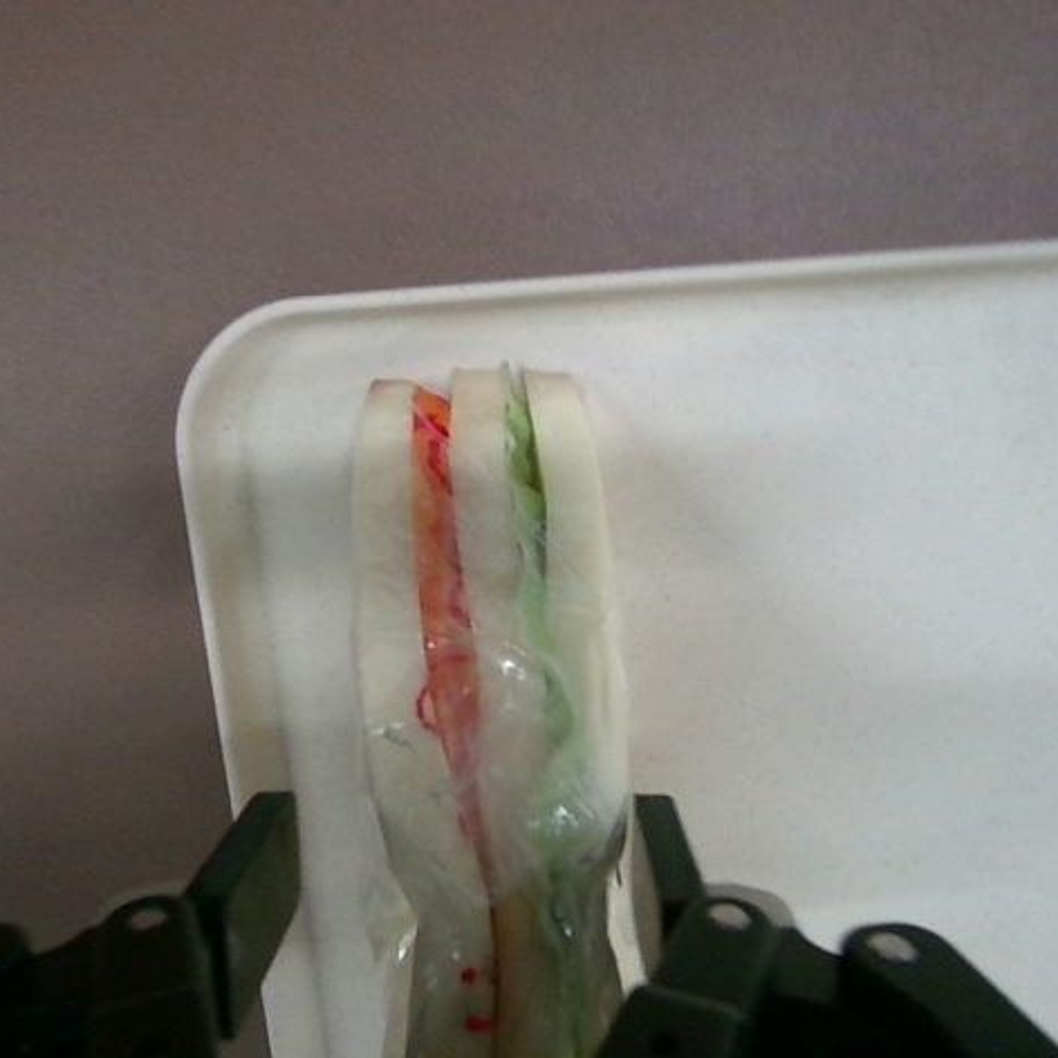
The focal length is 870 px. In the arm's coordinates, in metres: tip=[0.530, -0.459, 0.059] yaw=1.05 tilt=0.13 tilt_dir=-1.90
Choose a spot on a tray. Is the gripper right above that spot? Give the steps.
Tray: at (929, 586)
Going straight down, the gripper lands at: (468, 827)
Offset right in the image ≈ 0.097 m
Offset up in the image ≈ 0.036 m
Image right, in the arm's axes = (cos(yaw), sin(yaw)) = (cos(1.05), sin(1.05)) = (0.498, 0.867)
Image up, in the arm's axes = (-sin(yaw), cos(yaw)) = (-0.867, 0.498)
Move = offset right × image right + offset up × image up = 0.097 × (0.498, 0.867) + 0.036 × (-0.867, 0.498) = (0.017, 0.102) m
Goal = tip + move = (0.530, -0.459) + (0.017, 0.102) = (0.547, -0.357) m
Distance to move = √(0.017² + 0.102²) = 0.103 m
Lined up (within 0.02 m)? 0.103 ≥ 0.02, so no
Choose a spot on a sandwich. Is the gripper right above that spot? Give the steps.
Sandwich: at (489, 718)
Going straight down, the gripper lands at: (468, 827)
Offset right in the image ≈ 0.005 m
Offset up in the image ≈ 0.025 m
Image right, in the arm's axes = (cos(yaw), sin(yaw)) = (cos(1.05), sin(1.05)) = (0.498, 0.867)
Image up, in the arm's axes = (-sin(yaw), cos(yaw)) = (-0.867, 0.498)
Move = offset right × image right + offset up × image up = 0.005 × (0.498, 0.867) + 0.025 × (-0.867, 0.498) = (-0.019, 0.017) m
Goal = tip + move = (0.530, -0.459) + (-0.019, 0.017) = (0.511, -0.442) m
Distance to move = √((-0.019)² + 0.017²) = 0.025 m
Lined up (within 0.02 m)? 0.025 ≥ 0.02, so no
